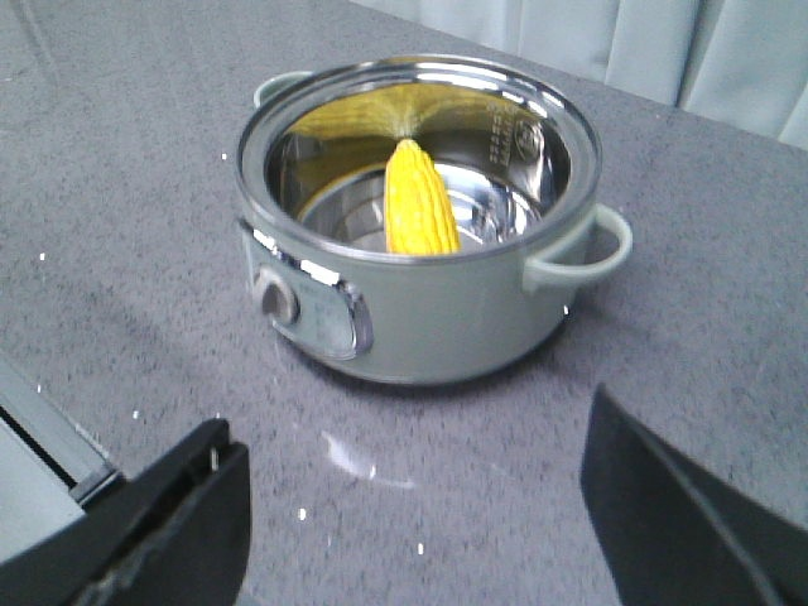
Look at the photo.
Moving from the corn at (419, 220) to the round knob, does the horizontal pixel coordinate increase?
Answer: no
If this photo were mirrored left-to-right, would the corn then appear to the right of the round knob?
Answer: no
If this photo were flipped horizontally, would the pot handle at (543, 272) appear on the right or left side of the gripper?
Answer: left
